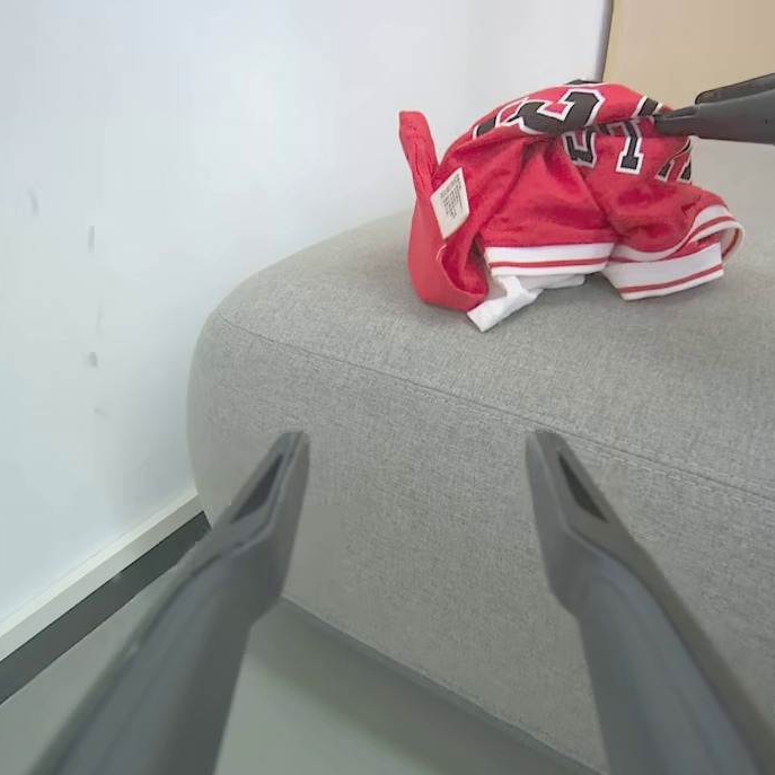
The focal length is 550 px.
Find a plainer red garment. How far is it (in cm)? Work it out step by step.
Location: (560, 199)
Endpoints: (411, 226), (690, 178)
Apparent size = sqrt((690 - 411)^2 + (226 - 178)^2) = 283 px
Real size ≈ 16.3 cm
Distance from the camera = focal length * real size / apparent size = 550 * 16.3 / 283 = 31.7 cm
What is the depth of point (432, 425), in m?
0.302
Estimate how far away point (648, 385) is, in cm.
27.8
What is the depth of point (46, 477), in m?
0.442
